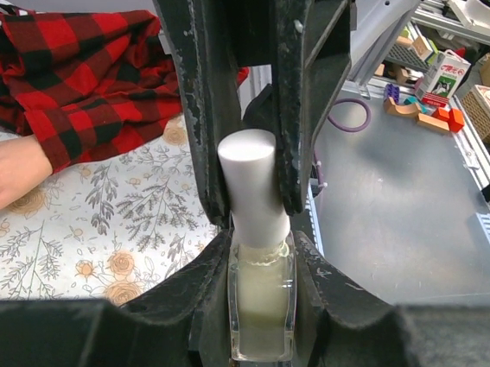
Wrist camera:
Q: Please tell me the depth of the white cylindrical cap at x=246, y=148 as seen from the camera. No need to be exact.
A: about 0.09 m
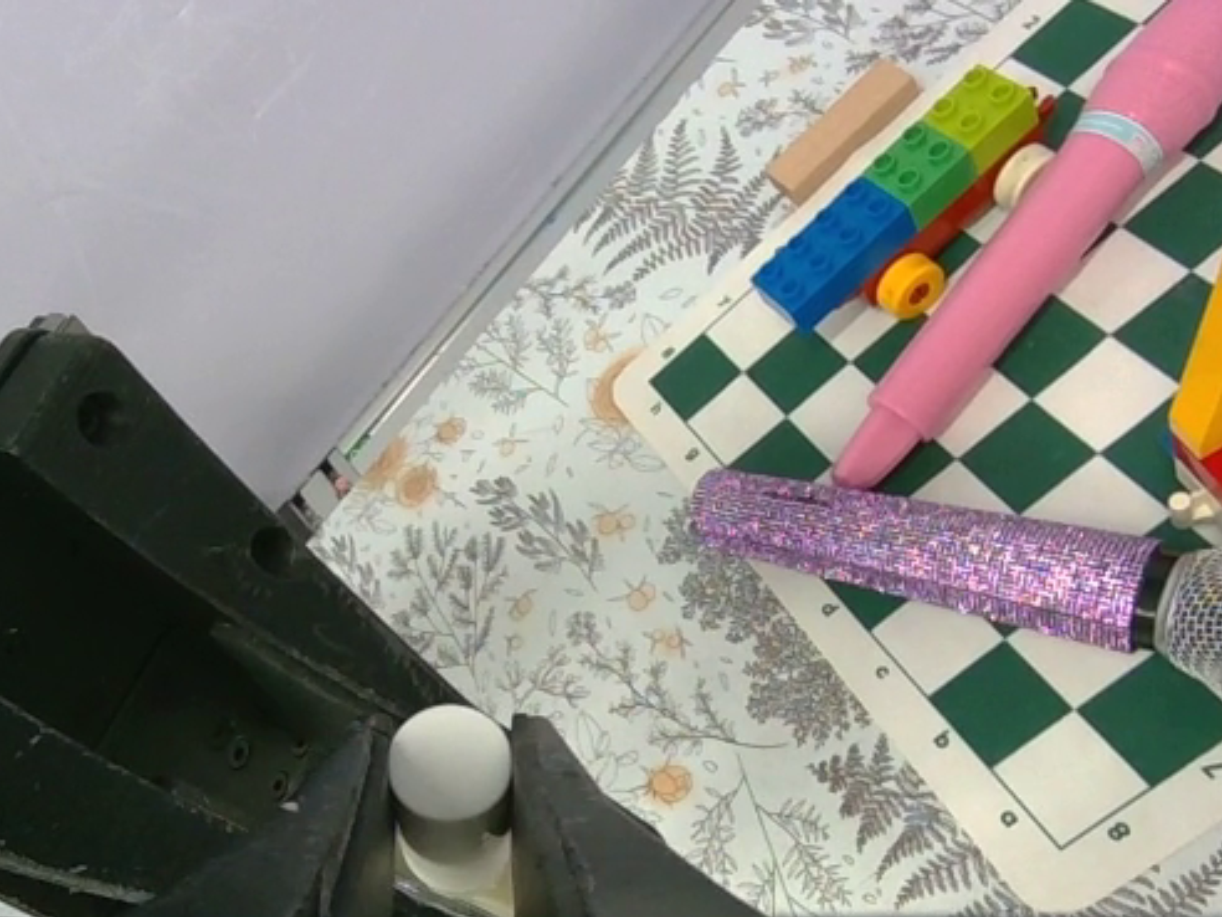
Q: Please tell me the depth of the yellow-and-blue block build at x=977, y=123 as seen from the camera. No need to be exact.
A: about 0.44 m
